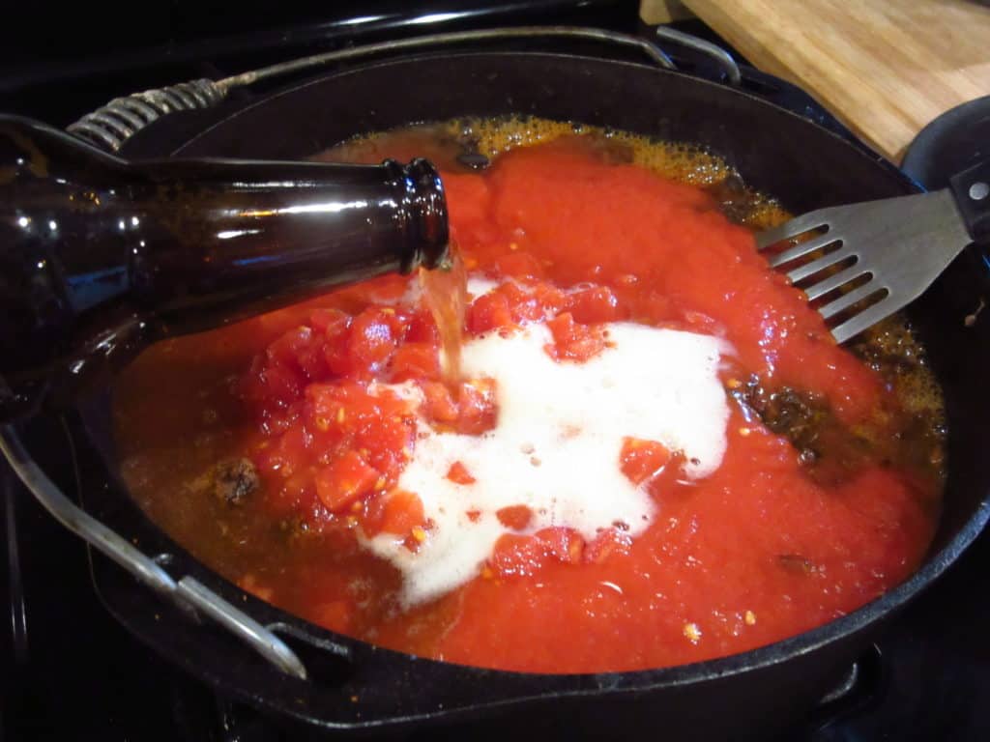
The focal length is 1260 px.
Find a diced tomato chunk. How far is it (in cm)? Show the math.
Location: (345, 481)
Opposite edges: (319, 497), (370, 466)
Span in the image = √((370 − 319)² + (497 − 466)²) = 60 px
Physical span ≈ 1.6 cm
Distance = focal length × physical span ÷ span in the image = 1260 × 1.6 ÷ 60 = 33.6 cm
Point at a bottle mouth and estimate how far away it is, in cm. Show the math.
Location: (424, 215)
Opposite edges: (421, 157), (427, 267)
Span in the image = √((427 − 421)² + (267 − 157)²) = 110 px
Physical span ≈ 2.7 cm
Distance = focal length × physical span ÷ span in the image = 1260 × 2.7 ÷ 110 = 30.9 cm
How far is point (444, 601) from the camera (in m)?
0.330
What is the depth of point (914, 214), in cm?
38.4
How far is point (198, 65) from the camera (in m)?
0.473
